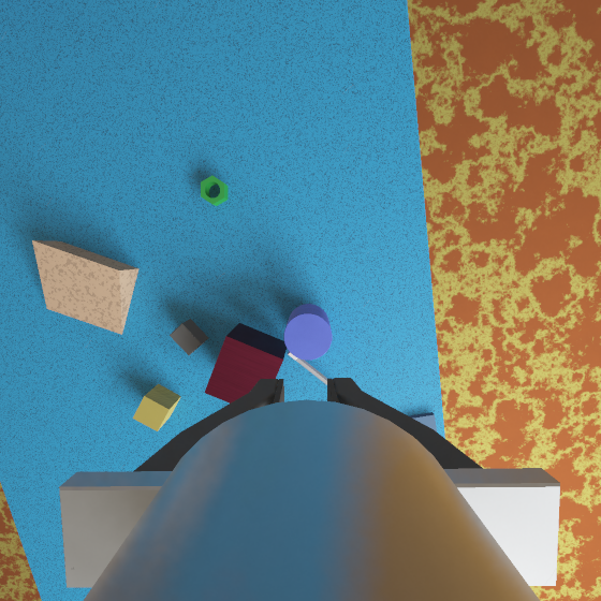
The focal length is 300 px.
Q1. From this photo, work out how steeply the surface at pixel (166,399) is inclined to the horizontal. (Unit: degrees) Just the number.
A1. 90

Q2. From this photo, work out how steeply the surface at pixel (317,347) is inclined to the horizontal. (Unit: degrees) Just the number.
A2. 0

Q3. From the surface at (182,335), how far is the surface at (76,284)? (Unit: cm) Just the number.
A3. 13

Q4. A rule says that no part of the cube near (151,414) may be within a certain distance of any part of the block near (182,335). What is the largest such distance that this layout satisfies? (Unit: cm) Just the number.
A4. 7

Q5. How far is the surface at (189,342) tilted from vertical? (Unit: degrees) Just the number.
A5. 89

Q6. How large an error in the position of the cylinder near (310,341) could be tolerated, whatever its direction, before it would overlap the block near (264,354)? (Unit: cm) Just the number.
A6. 1

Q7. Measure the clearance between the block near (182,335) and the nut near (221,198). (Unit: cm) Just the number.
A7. 13

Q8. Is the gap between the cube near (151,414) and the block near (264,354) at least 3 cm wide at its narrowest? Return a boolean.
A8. True

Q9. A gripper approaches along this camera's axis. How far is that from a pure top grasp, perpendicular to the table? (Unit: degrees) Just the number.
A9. 10

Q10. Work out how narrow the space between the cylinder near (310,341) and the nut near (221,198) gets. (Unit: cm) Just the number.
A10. 14

